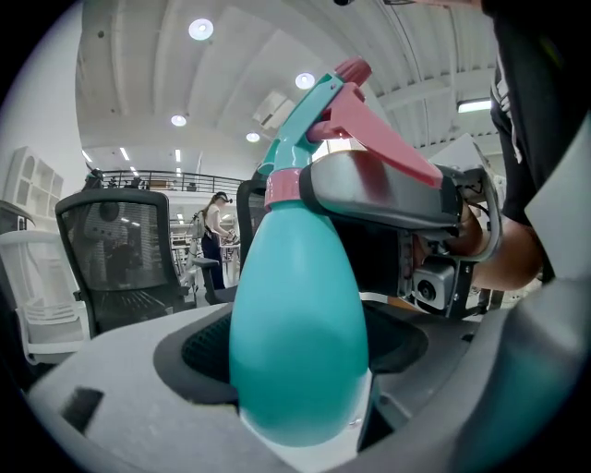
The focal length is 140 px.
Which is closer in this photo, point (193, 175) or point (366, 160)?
point (366, 160)

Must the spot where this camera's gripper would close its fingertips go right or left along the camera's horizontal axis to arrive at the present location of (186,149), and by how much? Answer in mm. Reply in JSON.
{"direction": "left", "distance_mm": 4362}

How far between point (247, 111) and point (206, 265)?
19.781 ft

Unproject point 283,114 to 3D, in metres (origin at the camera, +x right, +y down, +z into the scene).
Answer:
(-0.457, -4.354, 4.052)

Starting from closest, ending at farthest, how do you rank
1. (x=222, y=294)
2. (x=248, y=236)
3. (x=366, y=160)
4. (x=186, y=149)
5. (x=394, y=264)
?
(x=366, y=160) → (x=394, y=264) → (x=248, y=236) → (x=222, y=294) → (x=186, y=149)

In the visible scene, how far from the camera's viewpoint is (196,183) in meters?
4.862

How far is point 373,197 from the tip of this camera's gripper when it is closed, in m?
0.094

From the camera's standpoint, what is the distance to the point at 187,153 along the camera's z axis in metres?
4.296

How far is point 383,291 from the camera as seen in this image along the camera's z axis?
113 millimetres

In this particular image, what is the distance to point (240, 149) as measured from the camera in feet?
17.508

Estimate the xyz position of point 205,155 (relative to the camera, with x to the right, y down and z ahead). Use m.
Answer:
(-3.753, -3.313, 4.725)

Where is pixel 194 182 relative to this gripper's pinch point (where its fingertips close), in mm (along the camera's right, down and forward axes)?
(-4233, -2255, 4738)

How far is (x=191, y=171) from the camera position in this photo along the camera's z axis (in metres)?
4.772

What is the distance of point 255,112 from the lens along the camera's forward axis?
4.091 m

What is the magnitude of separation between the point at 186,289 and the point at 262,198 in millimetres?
476

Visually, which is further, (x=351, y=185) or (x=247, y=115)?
(x=247, y=115)

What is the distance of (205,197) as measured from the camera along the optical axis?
193.84 inches

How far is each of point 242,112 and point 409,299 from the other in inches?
253.25

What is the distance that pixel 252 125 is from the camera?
4.685 m

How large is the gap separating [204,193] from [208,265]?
5653mm

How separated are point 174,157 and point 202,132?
1.487 meters

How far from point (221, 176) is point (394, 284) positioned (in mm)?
6889

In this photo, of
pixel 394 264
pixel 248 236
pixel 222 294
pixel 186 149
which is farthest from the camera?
pixel 186 149

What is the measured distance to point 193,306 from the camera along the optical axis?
0.684 m

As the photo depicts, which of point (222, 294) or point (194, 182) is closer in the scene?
point (222, 294)

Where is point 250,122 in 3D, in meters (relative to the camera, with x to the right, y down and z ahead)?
(-1.811, -4.545, 4.549)

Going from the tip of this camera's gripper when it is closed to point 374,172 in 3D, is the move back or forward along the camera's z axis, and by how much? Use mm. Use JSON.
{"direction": "back", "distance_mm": 62}
